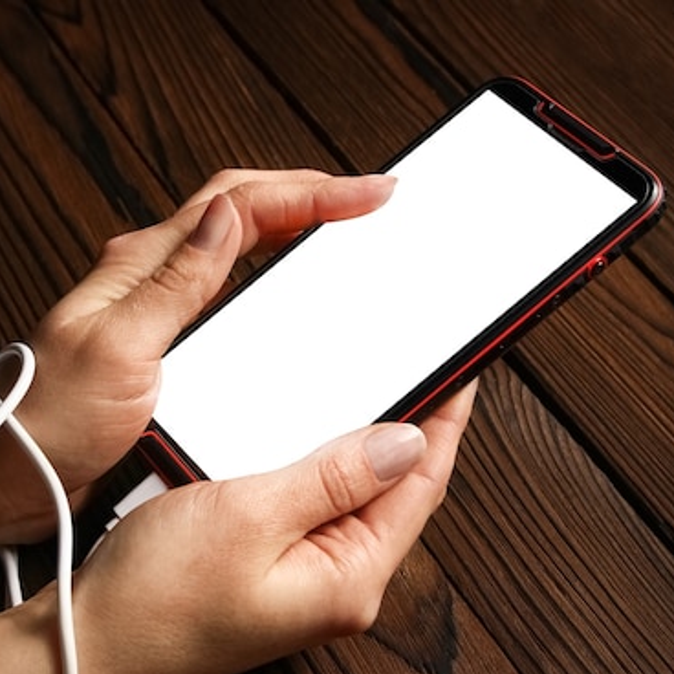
dist the red phone frame at [515, 323] to the spot at pixel [46, 103]?
=> About 16.2 cm, straight-line.
What distance separates the spot at pixel [13, 140] from the camera?
=> Its depth is about 48.6 cm.
Estimate, in the real 3D scene, the distance from the spot at pixel [13, 140] to the smartphone at [403, 288].
=> 13.2 cm or so.
depth from camera for the red phone frame
=> The camera is 41.4 cm from the red phone frame.
